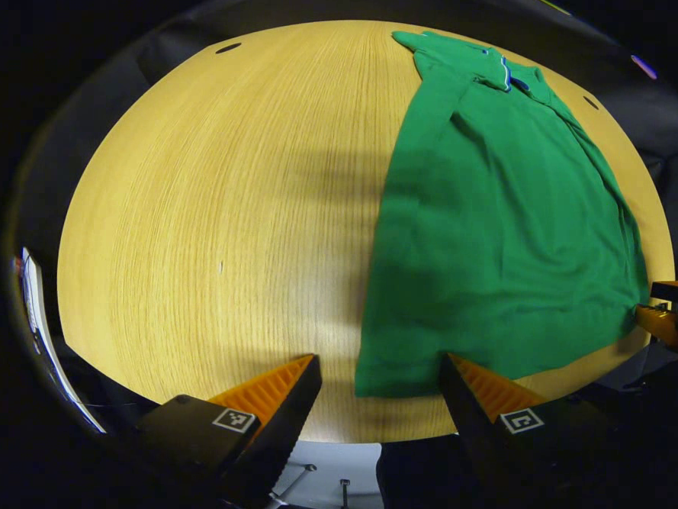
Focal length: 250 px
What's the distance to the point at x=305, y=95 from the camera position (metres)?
About 0.184 m
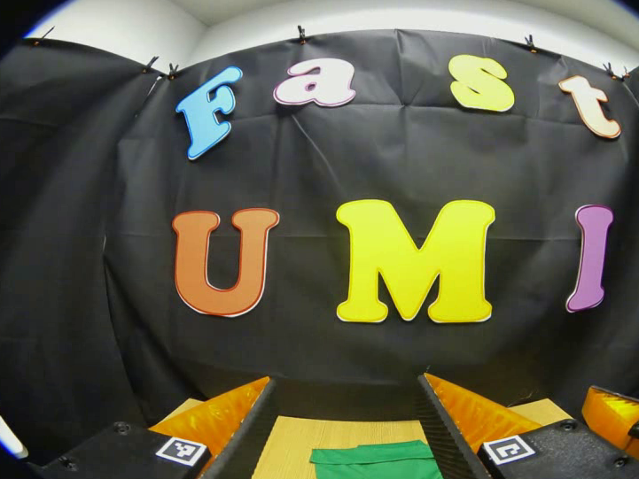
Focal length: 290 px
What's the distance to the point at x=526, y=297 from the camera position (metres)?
About 0.503 m
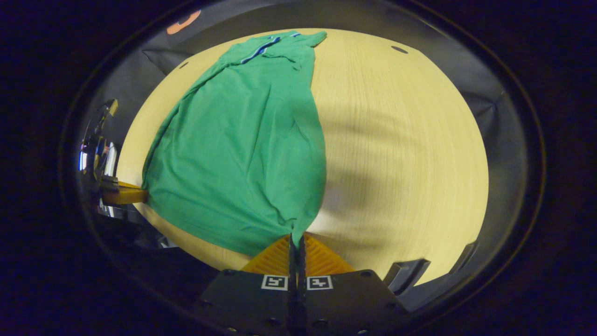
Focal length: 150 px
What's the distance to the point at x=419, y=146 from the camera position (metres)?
About 0.136 m
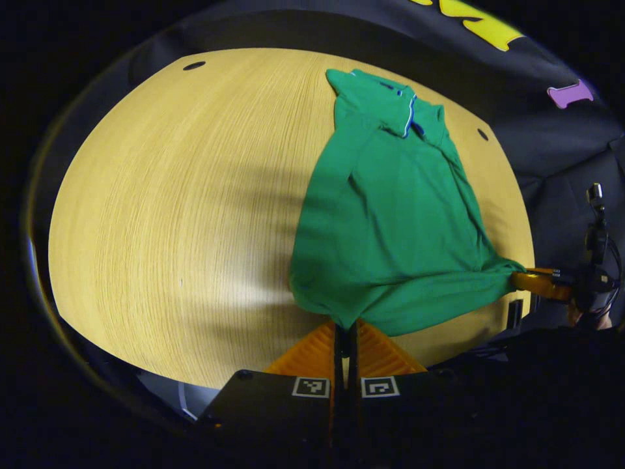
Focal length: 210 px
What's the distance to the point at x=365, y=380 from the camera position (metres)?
About 0.062 m
